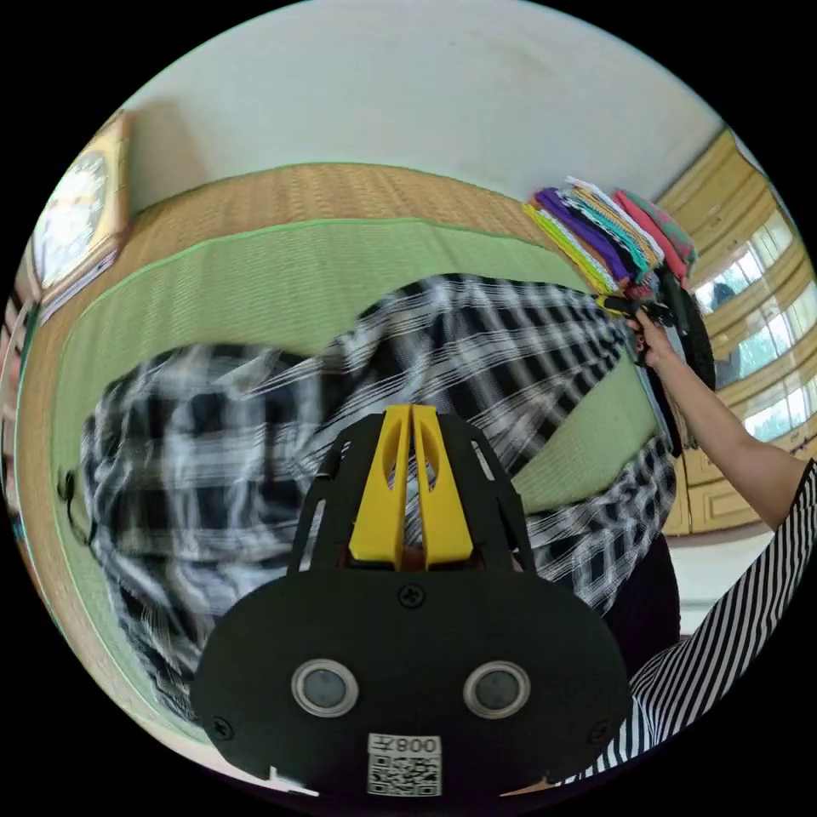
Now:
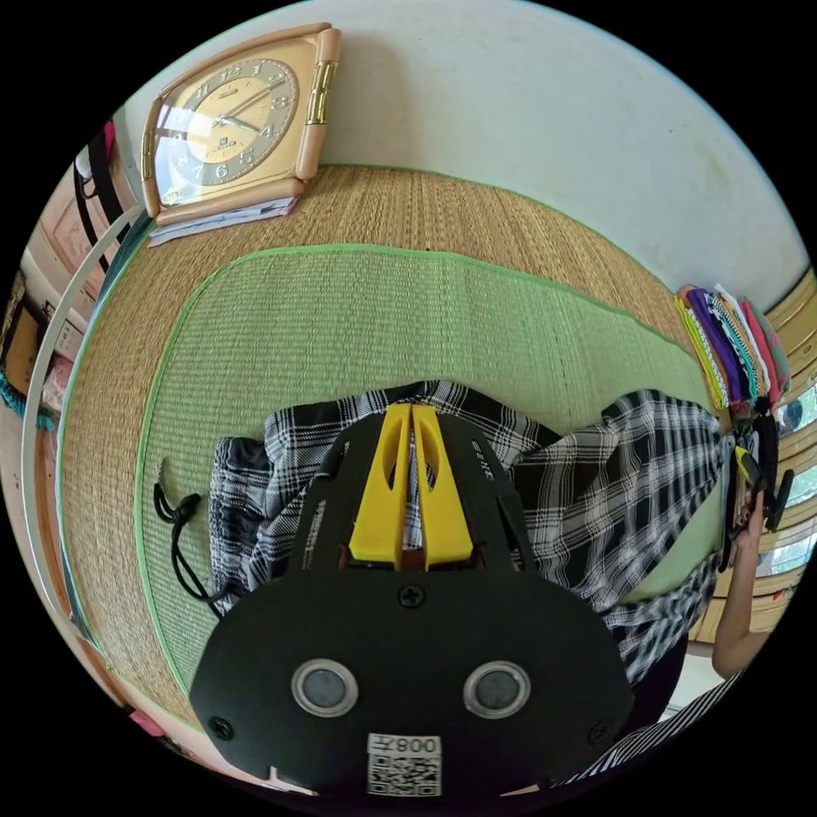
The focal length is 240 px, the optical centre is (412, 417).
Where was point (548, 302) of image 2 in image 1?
[292, 239]
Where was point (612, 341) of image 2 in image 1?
[383, 245]
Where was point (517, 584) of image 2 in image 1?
on the gripper
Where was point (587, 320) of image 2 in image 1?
[345, 237]
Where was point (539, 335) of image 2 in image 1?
[270, 269]
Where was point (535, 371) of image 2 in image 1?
[259, 298]
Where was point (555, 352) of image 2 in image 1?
[287, 275]
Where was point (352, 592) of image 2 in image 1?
on the gripper
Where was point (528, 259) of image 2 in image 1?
[285, 213]
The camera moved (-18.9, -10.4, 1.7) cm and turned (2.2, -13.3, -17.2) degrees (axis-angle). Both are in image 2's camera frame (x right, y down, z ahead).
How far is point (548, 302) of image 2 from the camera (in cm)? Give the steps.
In image 1: (292, 239)
Lens distortion: too large to triangulate
Estimated depth ≈ 24.6 cm
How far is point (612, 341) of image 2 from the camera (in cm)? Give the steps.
In image 1: (383, 245)
Lens distortion: too large to triangulate
Estimated depth ≈ 25.7 cm
